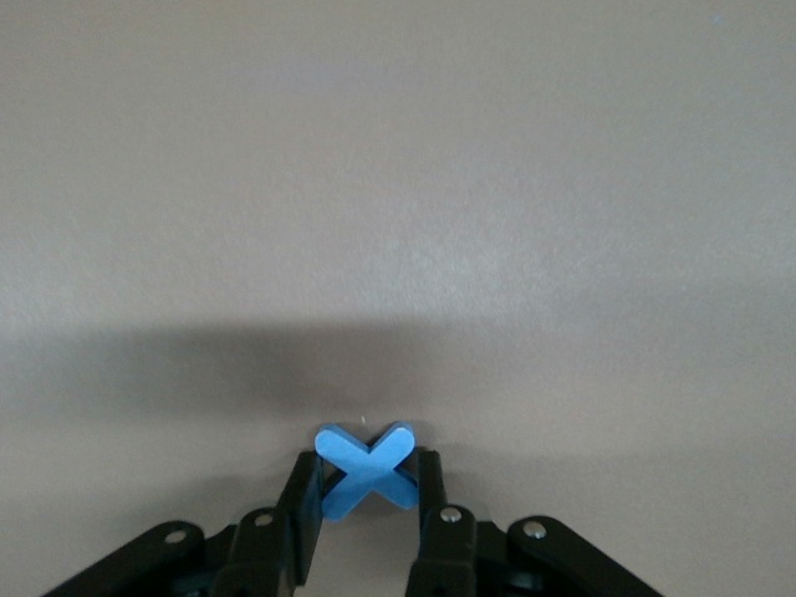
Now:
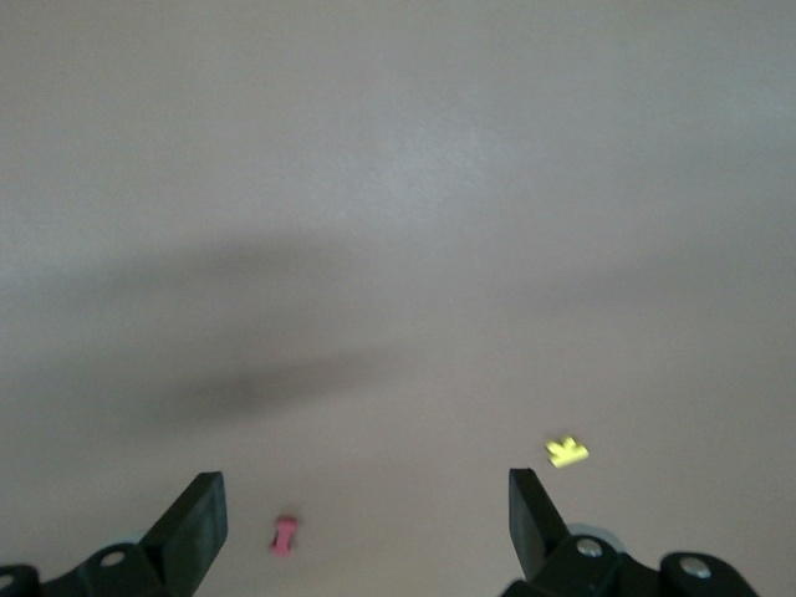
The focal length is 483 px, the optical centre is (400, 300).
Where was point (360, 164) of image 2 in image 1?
[178, 70]
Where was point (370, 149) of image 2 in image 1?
[207, 41]
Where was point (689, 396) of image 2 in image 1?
out of view
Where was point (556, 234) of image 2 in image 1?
[635, 289]
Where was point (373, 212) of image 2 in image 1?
[194, 178]
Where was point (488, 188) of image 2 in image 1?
[475, 160]
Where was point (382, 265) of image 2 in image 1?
[196, 306]
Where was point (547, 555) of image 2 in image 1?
on the gripper
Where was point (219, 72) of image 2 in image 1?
out of view
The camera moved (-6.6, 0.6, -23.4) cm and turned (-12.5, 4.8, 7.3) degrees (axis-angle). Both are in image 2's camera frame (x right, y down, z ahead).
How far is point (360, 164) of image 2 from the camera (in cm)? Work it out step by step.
In image 1: (178, 70)
Lens distortion: small
Without the rotation = (178, 70) rotated by (12.5, -4.8, -7.3) degrees = (50, -52)
Disparity in x = 50 - 360 = -310 px
Pixels from centre = 50 - 400 = -350 px
Depth = (focal length * move right - pixels from centre * move ahead) / disparity = (483 * (-6.6) - (-350) * (-23.4)) / (-310) = (-3187.8 - 8190) / (-310) = -11377.8 / (-310) = 36.7 cm
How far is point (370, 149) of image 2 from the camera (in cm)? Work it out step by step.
In image 1: (207, 41)
Lens distortion: small
Without the rotation = (207, 41) rotated by (12.5, -4.8, -7.3) degrees = (76, -95)
Disparity in x = 76 - 370 = -294 px
Pixels from centre = 76 - 400 = -324 px
Depth = (focal length * move right - pixels from centre * move ahead) / disparity = (483 * (-6.6) - (-324) * (-23.4)) / (-294) = (-3187.8 - 7581.6) / (-294) = -10769.4 / (-294) = 36.6 cm
